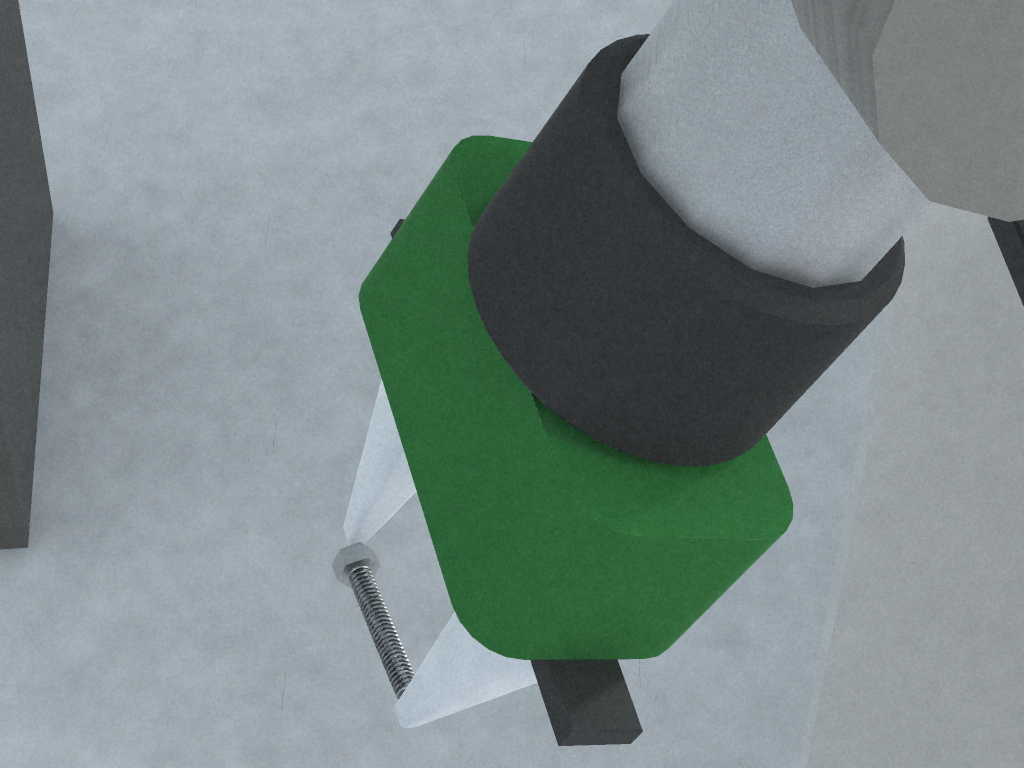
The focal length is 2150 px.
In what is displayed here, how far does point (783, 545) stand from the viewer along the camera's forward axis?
7.151 ft

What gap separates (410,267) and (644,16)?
2458 mm

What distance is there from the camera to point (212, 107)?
2.690m

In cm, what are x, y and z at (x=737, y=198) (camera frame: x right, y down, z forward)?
(3.9, -3.2, 36.8)

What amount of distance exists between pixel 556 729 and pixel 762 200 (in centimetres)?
11.9

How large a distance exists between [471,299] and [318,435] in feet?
6.119

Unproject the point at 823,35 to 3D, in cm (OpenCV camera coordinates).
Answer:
(4.9, -5.4, 33.6)

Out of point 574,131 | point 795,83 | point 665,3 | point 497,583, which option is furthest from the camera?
point 665,3

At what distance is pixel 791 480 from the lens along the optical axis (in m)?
2.245

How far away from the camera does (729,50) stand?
0.359 meters

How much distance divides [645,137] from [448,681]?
0.140 metres

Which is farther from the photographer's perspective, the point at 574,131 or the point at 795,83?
the point at 574,131

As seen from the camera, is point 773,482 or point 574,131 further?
point 773,482

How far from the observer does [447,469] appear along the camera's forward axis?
1.408 ft

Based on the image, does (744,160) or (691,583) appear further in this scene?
(691,583)

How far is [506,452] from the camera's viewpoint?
0.411 m

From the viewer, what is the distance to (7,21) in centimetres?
222.8

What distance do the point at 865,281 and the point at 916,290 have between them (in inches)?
39.26

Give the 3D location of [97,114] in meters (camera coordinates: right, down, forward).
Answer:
(-0.515, -0.335, 2.675)

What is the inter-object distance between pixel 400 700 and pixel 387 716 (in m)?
1.550

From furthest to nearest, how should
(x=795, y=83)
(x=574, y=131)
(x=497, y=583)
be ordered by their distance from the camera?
(x=497, y=583)
(x=574, y=131)
(x=795, y=83)

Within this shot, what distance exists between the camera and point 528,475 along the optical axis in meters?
0.405

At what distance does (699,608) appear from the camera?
429mm
